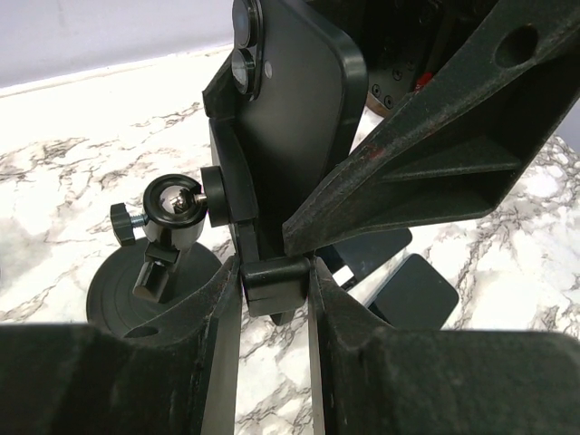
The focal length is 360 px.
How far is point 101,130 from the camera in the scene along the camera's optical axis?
13.89 inches

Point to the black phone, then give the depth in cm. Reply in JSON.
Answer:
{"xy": [294, 118], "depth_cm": 11.0}

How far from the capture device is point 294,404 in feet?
0.962

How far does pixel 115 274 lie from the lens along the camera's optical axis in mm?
278

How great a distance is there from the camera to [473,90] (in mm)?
86

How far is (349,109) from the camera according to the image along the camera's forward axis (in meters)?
0.089

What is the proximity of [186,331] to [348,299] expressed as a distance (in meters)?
0.044

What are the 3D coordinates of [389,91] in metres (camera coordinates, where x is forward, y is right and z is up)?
(0.159, 0.044, 0.059)

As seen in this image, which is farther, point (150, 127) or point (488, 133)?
point (150, 127)

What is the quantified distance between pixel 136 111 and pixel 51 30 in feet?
0.324

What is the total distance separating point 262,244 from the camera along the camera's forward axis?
144 mm

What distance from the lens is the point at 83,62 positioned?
0.377 metres

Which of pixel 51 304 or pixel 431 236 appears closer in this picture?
pixel 51 304

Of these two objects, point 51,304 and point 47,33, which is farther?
point 47,33

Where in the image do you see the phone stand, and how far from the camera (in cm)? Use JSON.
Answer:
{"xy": [172, 217], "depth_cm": 15.5}

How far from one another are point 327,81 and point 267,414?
0.275 metres

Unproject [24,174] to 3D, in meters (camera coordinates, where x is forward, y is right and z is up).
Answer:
(0.311, -0.238, 0.042)

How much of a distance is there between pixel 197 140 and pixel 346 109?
1.051 feet

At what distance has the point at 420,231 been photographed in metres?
0.418
